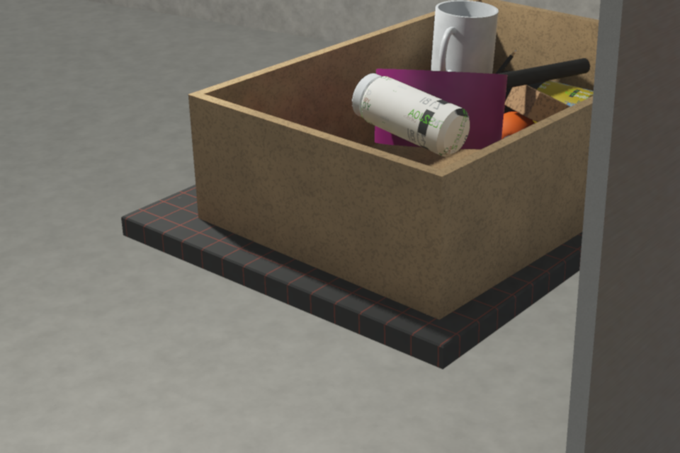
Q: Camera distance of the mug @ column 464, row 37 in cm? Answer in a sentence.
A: The camera is 164 centimeters from the mug @ column 464, row 37.
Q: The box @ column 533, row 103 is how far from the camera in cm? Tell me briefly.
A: Approximately 157 centimeters.
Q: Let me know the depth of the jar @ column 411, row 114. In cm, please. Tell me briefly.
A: Roughly 137 centimeters.
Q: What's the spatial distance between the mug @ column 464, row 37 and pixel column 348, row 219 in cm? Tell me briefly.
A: Around 45 centimeters, point to point.
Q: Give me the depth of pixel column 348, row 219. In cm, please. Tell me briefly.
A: About 132 centimeters from the camera.
